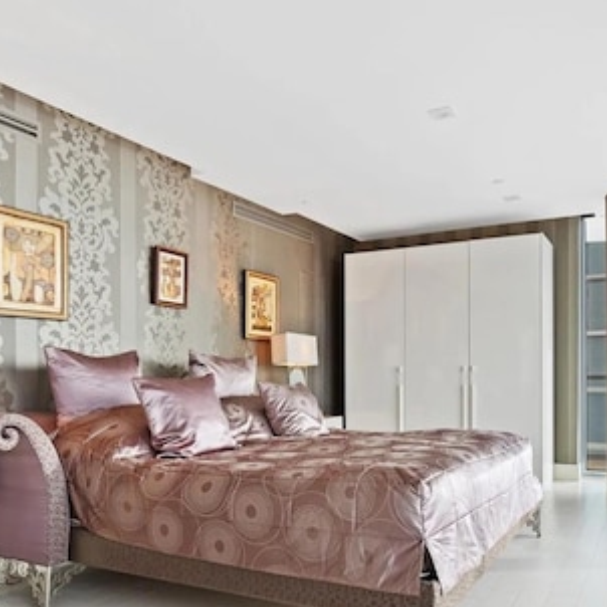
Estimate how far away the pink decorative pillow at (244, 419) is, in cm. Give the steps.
Endpoints: (239, 396), (253, 442)
Actual size ≈ 29.2 cm
Apparent size = sqrt((253 - 239)^2 + (442 - 396)^2) = 48 px
Focal length ≈ 630 px
Distance = focal length * actual size / apparent size = 630 * 29.2 / 48 = 383.2 cm
